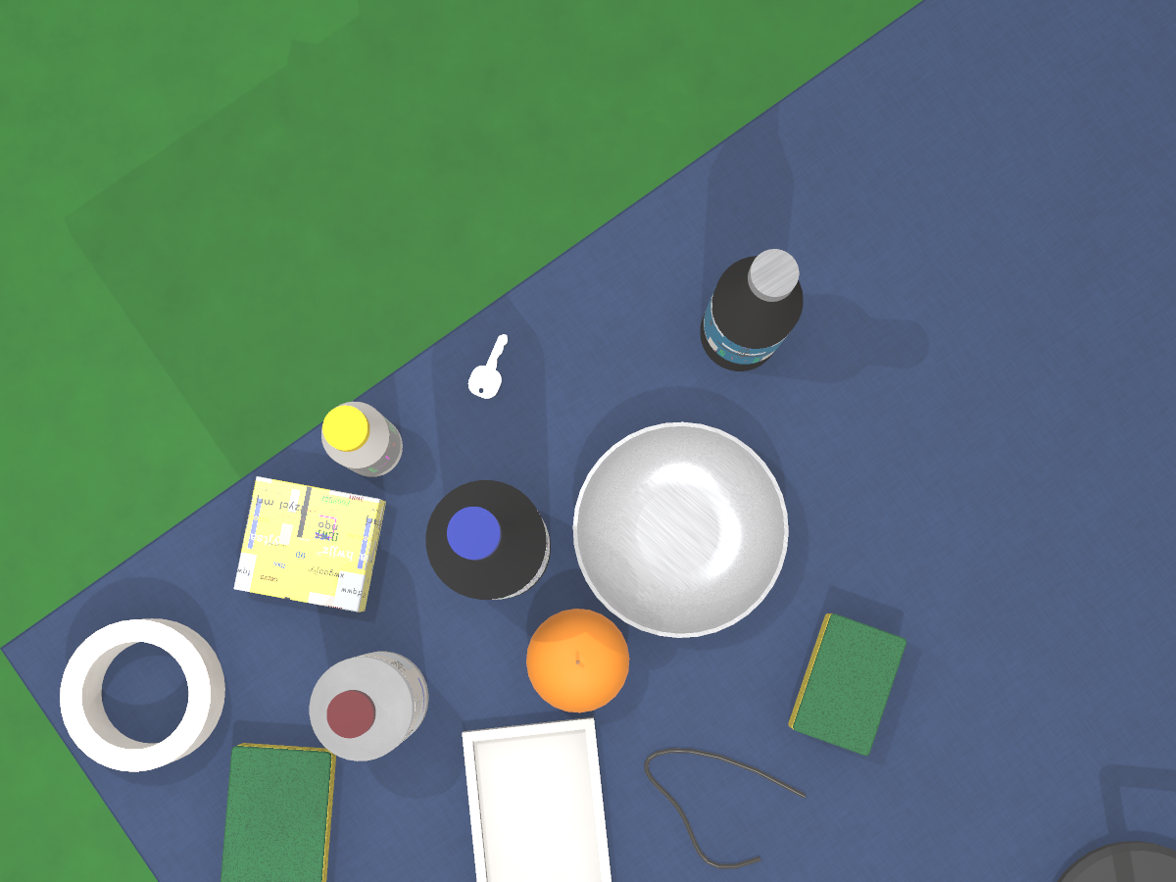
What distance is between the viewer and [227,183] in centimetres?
213.3

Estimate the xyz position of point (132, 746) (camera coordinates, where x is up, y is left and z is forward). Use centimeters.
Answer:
(-22.0, 32.8, 119.0)

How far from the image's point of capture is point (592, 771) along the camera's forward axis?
1205 mm

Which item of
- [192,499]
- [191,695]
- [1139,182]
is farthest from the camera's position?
[192,499]

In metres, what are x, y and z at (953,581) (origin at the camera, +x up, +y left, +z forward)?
(-0.105, -0.272, 1.232)

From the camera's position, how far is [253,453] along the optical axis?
6.892 feet

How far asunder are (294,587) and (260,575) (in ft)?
0.086

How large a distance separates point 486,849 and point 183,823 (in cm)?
22.4

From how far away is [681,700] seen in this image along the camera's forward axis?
122.3 cm

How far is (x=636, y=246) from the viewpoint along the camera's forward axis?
4.116ft

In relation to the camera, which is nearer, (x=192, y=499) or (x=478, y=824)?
(x=478, y=824)

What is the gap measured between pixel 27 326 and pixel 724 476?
121.9 centimetres

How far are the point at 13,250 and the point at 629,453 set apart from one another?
1.218 m

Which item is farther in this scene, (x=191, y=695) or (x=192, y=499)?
(x=192, y=499)

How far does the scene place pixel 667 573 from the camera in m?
1.228

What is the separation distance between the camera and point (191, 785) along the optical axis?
3.991ft

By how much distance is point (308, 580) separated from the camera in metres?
1.190

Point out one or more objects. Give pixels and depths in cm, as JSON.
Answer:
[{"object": "sponge", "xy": [847, 683], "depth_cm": 119.2}]
